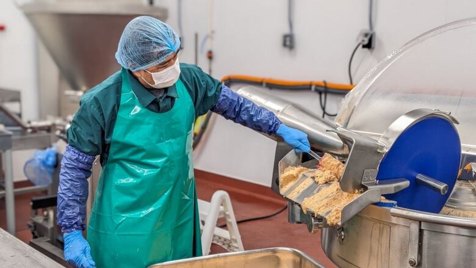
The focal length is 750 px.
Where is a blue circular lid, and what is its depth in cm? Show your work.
Pixel: (425, 160)
Edges: (407, 207), (440, 117)
Apparent span = sqrt((440 - 407)^2 + (207 - 117)^2) = 96 px
Physical span: about 44.9 cm
Distance = focal length * physical span / apparent span = 750 * 44.9 / 96 = 350.8 cm
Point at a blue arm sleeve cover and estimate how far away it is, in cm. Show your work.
Pixel: (73, 189)
Edges: (69, 231), (76, 149)
Apparent span = sqrt((76 - 69)^2 + (231 - 149)^2) = 82 px
Physical span: about 42.4 cm
Distance = focal length * physical span / apparent span = 750 * 42.4 / 82 = 387.8 cm
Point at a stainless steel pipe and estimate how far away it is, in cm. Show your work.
Pixel: (299, 120)
Edges: (241, 87), (348, 151)
Apparent span = sqrt((348 - 241)^2 + (151 - 87)^2) = 125 px
Physical span: about 65.9 cm
Distance = focal length * physical span / apparent span = 750 * 65.9 / 125 = 395.4 cm
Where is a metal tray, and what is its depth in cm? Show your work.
Pixel: (317, 188)
Edges: (279, 170), (360, 210)
Apparent span = sqrt((360 - 279)^2 + (210 - 170)^2) = 90 px
Physical span: about 41.1 cm
Distance = focal length * physical span / apparent span = 750 * 41.1 / 90 = 342.5 cm
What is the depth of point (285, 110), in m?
4.097
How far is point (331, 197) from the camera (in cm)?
347.8
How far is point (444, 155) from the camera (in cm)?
360.6
